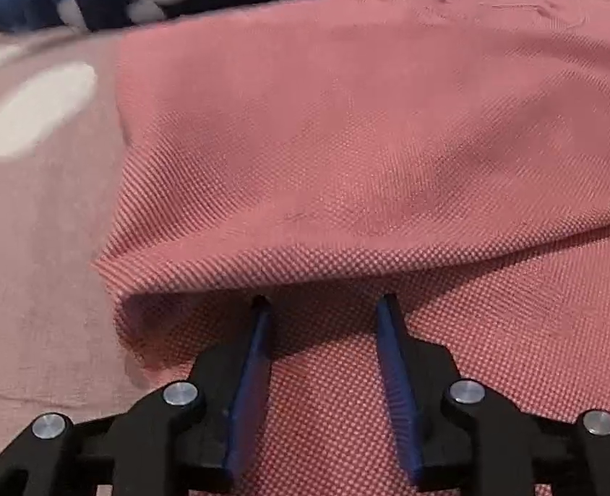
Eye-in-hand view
pixel of the coral-pink knit garment:
(403, 133)
distance from camera to pixel (186, 272) (millimeters):
112
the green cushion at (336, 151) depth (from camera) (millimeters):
not in frame
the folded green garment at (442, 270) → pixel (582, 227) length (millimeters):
no folded green garment in view
